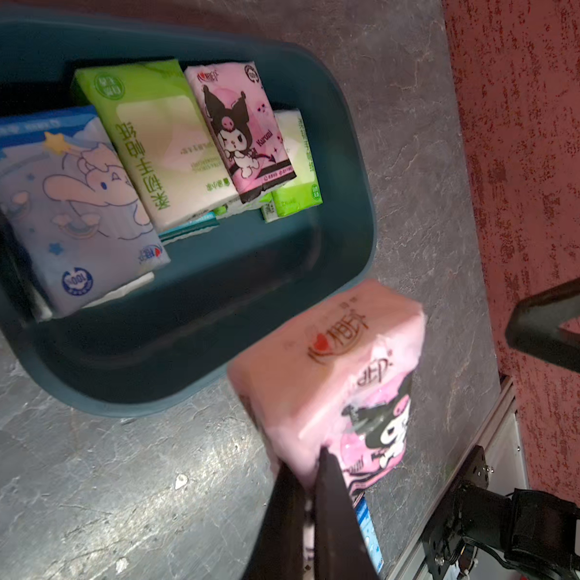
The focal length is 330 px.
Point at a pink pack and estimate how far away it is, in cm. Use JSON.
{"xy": [226, 85], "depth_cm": 19.1}
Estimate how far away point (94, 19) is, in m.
0.141
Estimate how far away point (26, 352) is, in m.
0.119
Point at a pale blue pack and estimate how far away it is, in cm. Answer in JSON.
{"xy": [42, 160], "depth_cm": 13.0}
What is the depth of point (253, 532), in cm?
25.5
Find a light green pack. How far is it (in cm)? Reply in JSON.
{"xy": [142, 97], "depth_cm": 15.9}
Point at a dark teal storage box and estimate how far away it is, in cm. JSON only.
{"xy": [126, 357], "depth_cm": 19.5}
